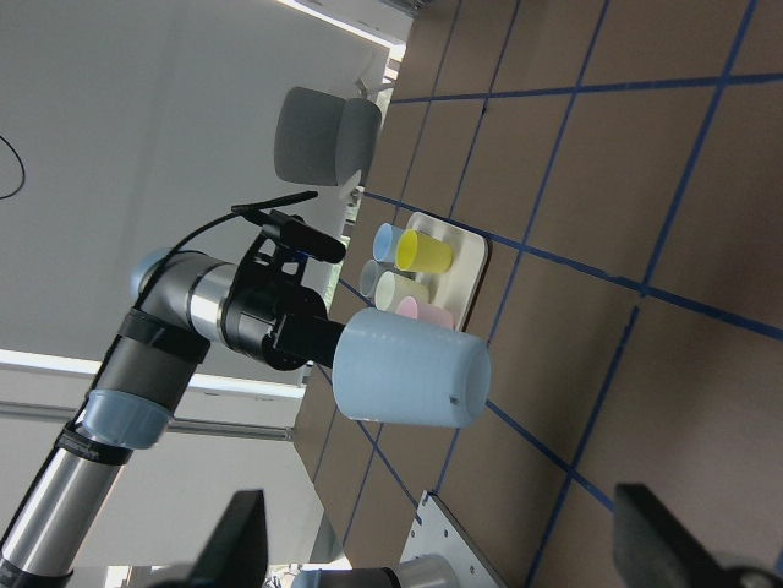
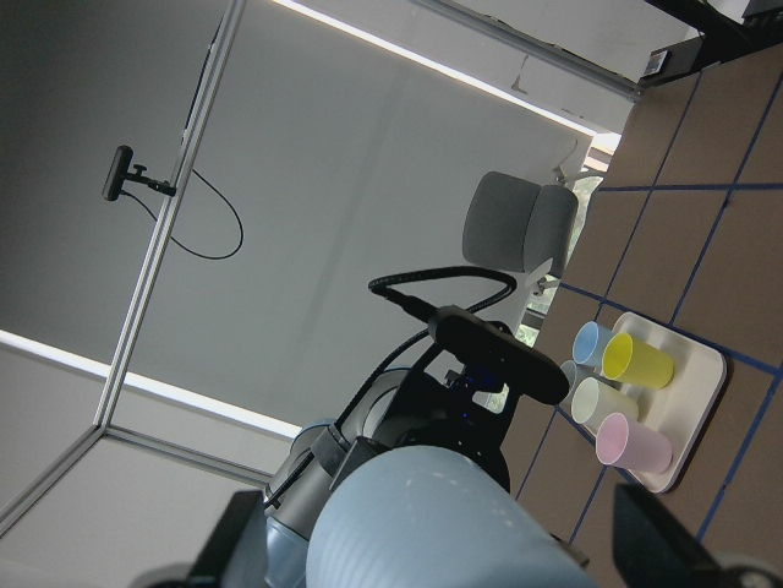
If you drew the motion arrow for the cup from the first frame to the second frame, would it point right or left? Right
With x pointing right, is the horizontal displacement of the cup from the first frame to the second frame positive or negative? Positive
